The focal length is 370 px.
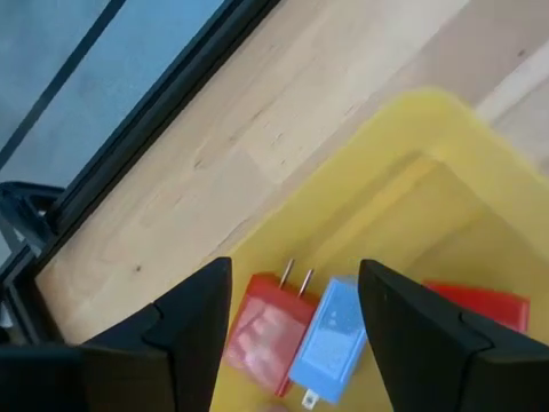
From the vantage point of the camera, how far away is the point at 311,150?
9.51 inches

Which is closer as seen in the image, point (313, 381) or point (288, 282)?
point (313, 381)

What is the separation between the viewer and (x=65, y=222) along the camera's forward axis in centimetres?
29.5

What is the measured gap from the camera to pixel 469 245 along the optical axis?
0.673ft

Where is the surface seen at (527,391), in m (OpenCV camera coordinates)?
(0.032, 0.024, 0.048)

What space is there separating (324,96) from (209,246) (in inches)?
5.03

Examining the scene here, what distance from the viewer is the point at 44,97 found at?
151.8 centimetres

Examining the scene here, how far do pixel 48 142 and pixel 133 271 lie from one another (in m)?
1.49

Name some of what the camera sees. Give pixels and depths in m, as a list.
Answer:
- red plug (262, 333): 0.209 m
- yellow tray (428, 150): 0.217 m
- blue plug (331, 337): 0.179 m

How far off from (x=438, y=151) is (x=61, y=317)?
1.026 feet

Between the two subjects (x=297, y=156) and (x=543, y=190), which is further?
(x=297, y=156)

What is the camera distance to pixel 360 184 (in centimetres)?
22.6

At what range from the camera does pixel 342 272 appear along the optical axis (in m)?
0.23

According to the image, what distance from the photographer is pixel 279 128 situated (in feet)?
0.82

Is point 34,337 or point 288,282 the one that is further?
point 34,337

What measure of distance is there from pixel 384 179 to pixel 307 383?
0.12 m

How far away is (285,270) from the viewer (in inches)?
9.07

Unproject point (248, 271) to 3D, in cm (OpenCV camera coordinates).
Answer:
(-1.6, 4.0, 22.5)
